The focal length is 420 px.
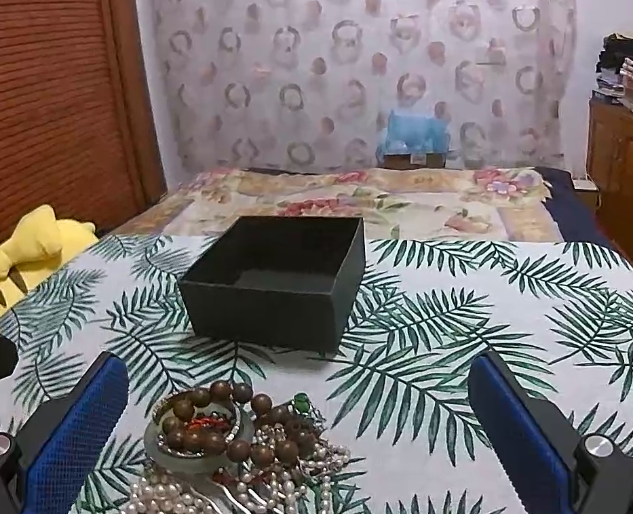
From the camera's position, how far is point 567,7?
61.31 inches

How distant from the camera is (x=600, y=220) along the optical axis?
1.810 m

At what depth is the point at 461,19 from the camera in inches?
69.40

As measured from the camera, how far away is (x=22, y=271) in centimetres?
67.9

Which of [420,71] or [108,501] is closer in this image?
[108,501]

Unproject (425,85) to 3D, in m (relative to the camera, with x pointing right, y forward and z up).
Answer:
(0.568, 1.983, 0.882)

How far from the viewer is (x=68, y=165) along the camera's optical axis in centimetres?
111.1

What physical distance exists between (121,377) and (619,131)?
2.101m

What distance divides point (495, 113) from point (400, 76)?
0.530 m

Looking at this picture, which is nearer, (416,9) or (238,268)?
(238,268)

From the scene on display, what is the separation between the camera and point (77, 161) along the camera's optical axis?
114.9 cm

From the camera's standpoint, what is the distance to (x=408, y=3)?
179.0 centimetres

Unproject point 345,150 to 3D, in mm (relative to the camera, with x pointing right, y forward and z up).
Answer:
(161, 2223, 579)

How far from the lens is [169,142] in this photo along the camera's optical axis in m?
2.419

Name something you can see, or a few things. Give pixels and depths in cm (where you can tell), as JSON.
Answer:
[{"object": "brown wooden bead bracelet", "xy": [227, 418]}, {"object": "yellow plush toy", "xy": [24, 265], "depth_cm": 68.4}, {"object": "pale green bangle", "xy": [199, 464]}, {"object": "open black box", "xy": [278, 283]}]

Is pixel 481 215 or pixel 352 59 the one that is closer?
pixel 481 215

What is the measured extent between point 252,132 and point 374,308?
2.101 meters

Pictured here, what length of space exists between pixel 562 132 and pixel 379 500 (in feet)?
7.418
